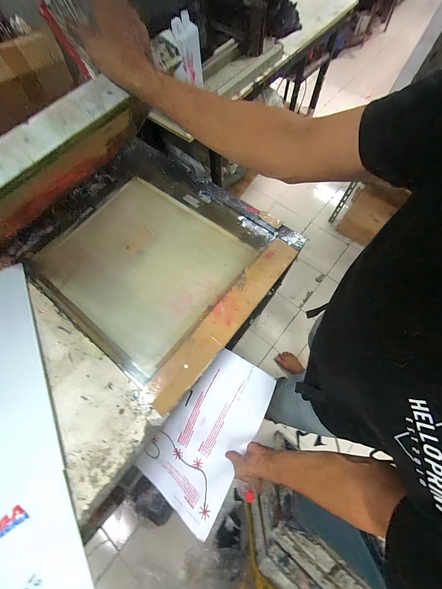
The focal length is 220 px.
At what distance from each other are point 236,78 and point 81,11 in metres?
0.770

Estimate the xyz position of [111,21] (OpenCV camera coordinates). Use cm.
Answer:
(-13.9, -34.6, 27.9)

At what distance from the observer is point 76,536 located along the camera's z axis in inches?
16.53

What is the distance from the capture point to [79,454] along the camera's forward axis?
460 millimetres

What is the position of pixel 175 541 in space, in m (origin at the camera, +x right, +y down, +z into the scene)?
(-0.206, 1.130, 1.005)

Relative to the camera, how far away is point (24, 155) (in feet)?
0.961

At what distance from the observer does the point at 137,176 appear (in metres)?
0.729

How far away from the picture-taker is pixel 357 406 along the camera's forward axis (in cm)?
42.2

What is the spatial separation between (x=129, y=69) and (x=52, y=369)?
23.50 inches

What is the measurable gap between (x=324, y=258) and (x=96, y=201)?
4.335 ft

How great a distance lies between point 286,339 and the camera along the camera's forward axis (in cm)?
129.5

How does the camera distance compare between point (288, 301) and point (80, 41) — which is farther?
point (288, 301)

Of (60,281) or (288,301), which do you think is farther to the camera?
(288,301)

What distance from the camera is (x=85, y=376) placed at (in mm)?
514

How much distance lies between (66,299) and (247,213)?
0.563 m

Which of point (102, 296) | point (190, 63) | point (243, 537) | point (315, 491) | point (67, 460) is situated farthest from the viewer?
point (243, 537)

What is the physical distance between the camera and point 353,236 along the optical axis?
147.6 centimetres

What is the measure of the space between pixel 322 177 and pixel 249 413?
532mm

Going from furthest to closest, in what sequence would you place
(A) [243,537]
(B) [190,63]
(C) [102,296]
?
(A) [243,537] → (B) [190,63] → (C) [102,296]

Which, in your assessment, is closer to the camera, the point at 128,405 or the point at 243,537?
the point at 128,405

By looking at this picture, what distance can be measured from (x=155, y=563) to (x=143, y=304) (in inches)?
46.71

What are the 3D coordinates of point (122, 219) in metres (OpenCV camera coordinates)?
(-0.294, -0.226, 0.657)

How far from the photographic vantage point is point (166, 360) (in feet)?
1.705
